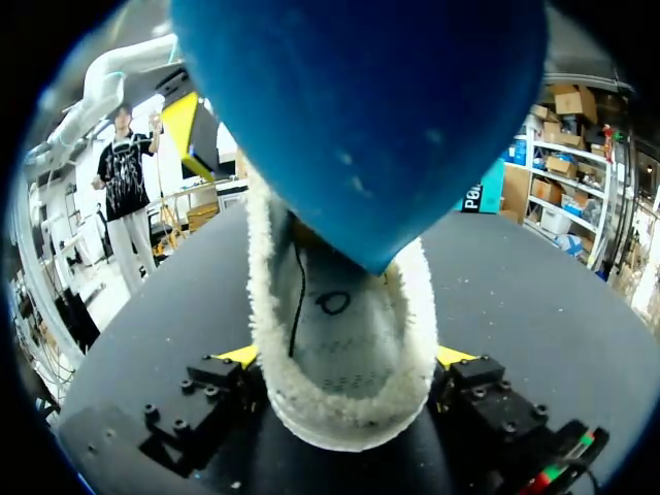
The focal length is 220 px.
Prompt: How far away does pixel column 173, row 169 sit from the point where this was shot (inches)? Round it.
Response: about 92 in

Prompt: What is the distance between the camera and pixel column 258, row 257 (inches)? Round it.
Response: about 4 in

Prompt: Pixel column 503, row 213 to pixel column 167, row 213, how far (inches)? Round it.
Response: about 148 in

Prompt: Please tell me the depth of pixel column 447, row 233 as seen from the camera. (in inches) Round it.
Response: about 12 in

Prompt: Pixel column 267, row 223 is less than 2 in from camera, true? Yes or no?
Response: no

